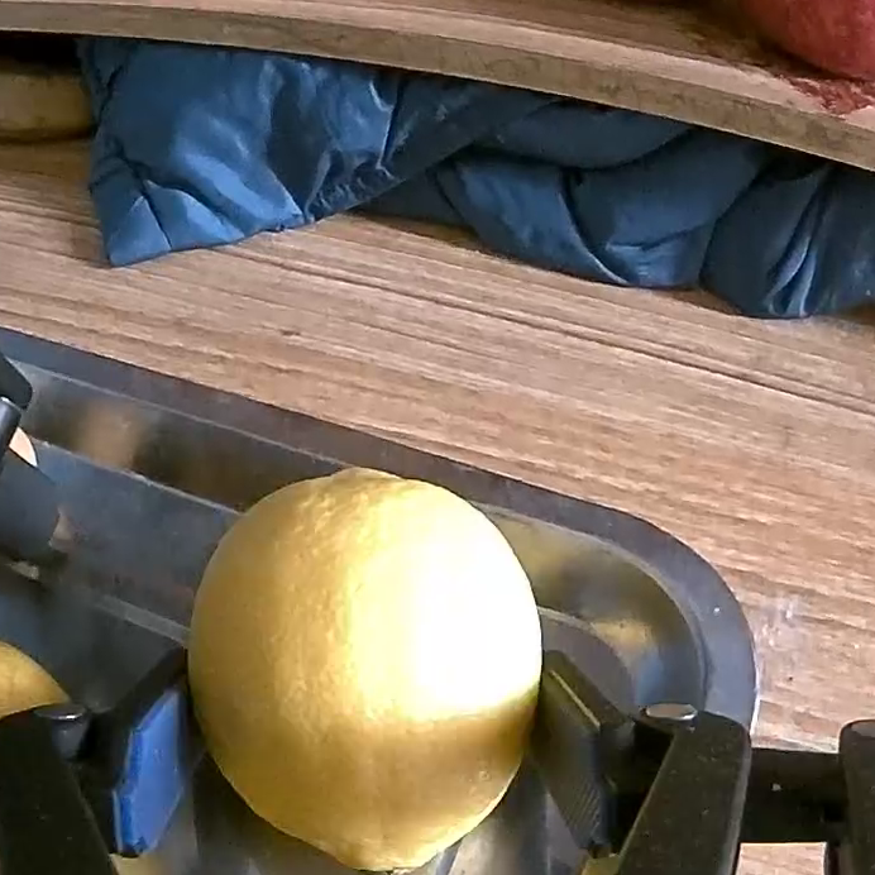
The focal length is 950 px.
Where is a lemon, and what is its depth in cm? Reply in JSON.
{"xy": [366, 613], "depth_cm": 11.7}
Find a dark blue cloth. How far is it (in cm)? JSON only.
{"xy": [218, 146], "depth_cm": 26.6}
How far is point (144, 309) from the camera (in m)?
0.259
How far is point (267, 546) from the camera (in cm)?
12.6
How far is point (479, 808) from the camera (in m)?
0.121
